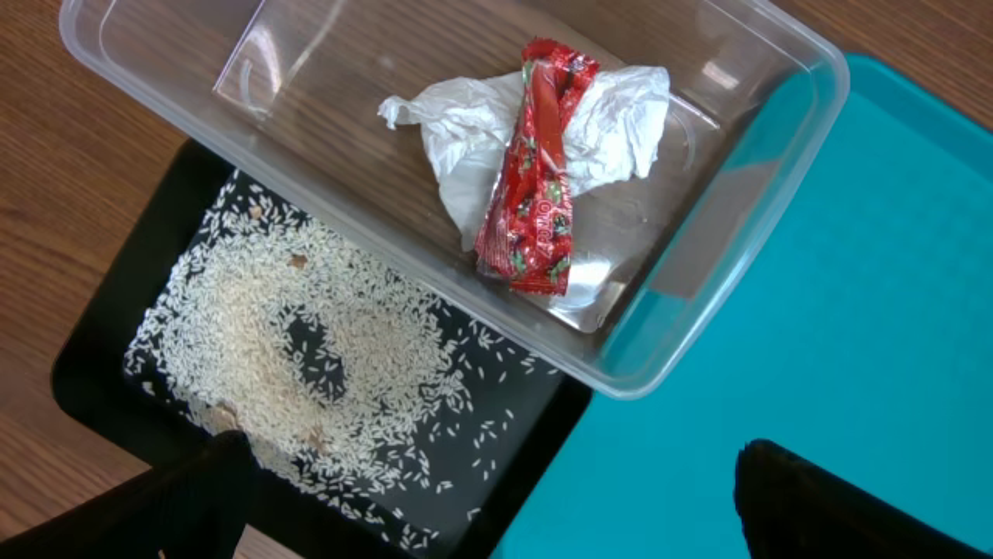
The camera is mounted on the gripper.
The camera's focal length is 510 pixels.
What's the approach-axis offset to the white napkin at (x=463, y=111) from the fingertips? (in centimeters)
Roughly 20.1 centimeters

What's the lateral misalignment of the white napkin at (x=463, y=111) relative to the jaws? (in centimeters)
1.8 centimeters left

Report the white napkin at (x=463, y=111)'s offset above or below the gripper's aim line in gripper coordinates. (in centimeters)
3.7 centimeters up

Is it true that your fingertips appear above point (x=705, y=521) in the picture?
Yes

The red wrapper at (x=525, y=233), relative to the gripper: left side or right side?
Right

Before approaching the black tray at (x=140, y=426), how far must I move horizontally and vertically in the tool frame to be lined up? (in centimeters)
22.3 centimeters left, then 14.5 centimeters down

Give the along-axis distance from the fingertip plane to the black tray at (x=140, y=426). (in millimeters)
Roughly 168 millimeters

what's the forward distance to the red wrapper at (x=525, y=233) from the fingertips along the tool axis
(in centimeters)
Roughly 18.1 centimeters

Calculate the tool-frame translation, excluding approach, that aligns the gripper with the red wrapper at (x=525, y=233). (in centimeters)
1.4 centimeters right, then 2.3 centimeters down

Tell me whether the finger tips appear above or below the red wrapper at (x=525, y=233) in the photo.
Below

